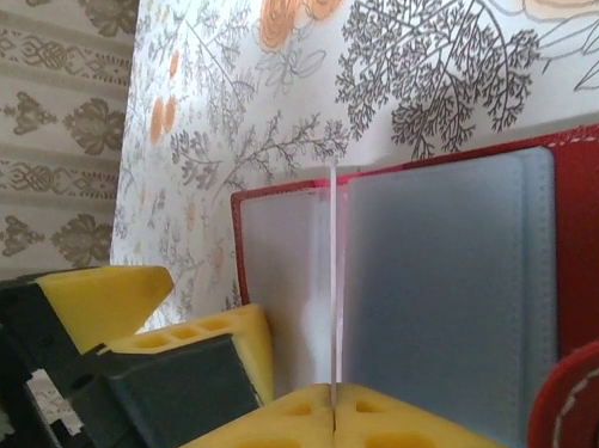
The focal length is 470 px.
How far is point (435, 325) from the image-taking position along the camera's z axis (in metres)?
0.102

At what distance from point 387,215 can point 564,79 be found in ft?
0.162

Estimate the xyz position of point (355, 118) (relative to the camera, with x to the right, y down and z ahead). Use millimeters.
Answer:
(19, -36, 158)

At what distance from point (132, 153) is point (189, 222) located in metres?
0.212

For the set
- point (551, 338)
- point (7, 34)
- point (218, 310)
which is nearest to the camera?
point (551, 338)

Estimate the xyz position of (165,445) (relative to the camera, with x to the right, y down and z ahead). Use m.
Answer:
(-0.038, 0.064, 0.135)

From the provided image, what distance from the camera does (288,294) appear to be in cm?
16.0

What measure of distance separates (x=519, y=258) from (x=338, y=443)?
48 millimetres

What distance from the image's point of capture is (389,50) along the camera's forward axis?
5.74 inches

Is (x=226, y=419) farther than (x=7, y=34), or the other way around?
(x=7, y=34)

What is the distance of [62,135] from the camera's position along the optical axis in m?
0.566

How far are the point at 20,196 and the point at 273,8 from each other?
460 mm

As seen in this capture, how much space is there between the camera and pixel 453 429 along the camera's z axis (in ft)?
0.228

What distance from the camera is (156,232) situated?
1.230 ft

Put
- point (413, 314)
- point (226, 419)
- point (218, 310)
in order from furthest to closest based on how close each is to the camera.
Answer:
1. point (218, 310)
2. point (226, 419)
3. point (413, 314)

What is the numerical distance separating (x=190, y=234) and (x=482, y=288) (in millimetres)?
234

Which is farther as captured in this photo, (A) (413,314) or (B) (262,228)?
(B) (262,228)

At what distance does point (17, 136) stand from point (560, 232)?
59.8 cm

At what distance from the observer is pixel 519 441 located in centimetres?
8.6

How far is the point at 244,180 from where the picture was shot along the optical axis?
0.768 feet

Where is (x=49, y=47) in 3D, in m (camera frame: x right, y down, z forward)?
(-0.283, -0.200, 0.544)

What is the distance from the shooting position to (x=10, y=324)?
0.216 metres

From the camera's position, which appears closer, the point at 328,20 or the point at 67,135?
the point at 328,20
